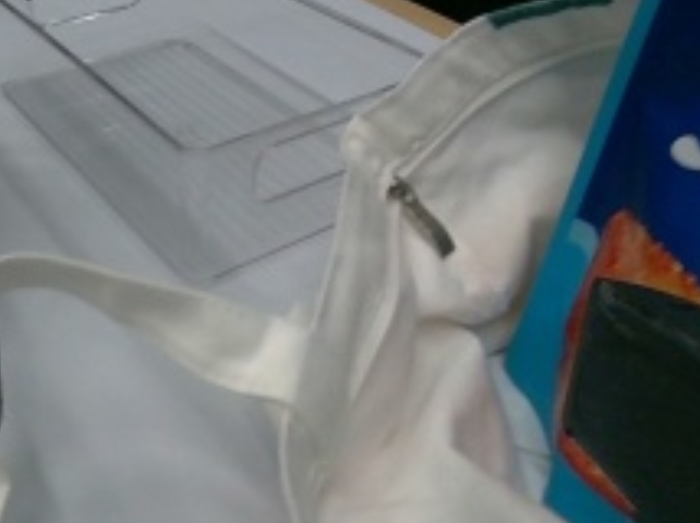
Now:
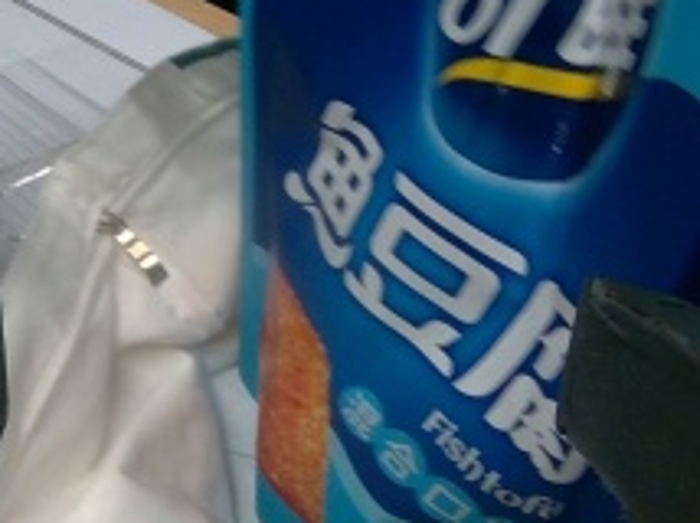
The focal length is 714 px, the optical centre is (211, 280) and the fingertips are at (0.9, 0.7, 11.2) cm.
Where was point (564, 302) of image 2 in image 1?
out of view
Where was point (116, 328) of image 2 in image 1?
[415, 298]
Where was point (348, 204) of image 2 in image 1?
out of view
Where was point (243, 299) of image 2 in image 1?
[537, 279]
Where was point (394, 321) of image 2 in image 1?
out of view
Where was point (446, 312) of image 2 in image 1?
out of view
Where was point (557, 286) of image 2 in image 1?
out of view
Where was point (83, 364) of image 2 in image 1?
[397, 331]
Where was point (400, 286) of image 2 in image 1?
out of view
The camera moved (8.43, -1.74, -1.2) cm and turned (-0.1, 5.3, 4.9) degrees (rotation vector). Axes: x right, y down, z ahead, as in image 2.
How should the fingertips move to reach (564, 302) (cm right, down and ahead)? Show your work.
In image 1: out of view, so can't triangulate
Depth by eye ≈ 14.6 cm
Right of the camera = (x - centre x) × depth / focal length = (564 - 211) × 14.6 / 714 = 7.2 cm
Down from the camera = (y - centre y) × depth / focal length = (302 - 280) × 14.6 / 714 = 0.4 cm
From the fingertips = (right, down, depth) - fingertips = (7.2, 0.4, 14.6) - (0.9, 0.7, 11.2) = (6.3, -0.3, 3.4) cm
Between the fingers? no
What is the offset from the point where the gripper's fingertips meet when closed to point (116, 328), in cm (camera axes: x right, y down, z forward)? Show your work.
In image 1: (415, 298)
Lens distortion: small
Without the rotation = (415, 298) rotated by (0.1, -5.3, -4.9) degrees = (346, 282)
Shift in x = 346 - 116 = 230 px
Pixels from centre = 346 - 211 = 135 px
Depth = (focal length × move right - pixels from centre × move ahead) / shift = (714 × 8.43 - 135 × (-1.2)) / 230 = (6019.02 - (-162)) / 230 = 6181.02 / 230 = 26.9 cm
Right of the camera = (x - centre x) × depth / focal length = (116 - 211) × 26.9 / 714 = -3.6 cm
Down from the camera = (y - centre y) × depth / focal length = (328 - 280) × 26.9 / 714 = 1.8 cm
From the fingertips = (right, down, depth) - fingertips = (-3.6, 1.8, 26.9) - (0.9, 0.7, 11.2) = (-4.5, 1.1, 15.7) cm
Between the fingers? no
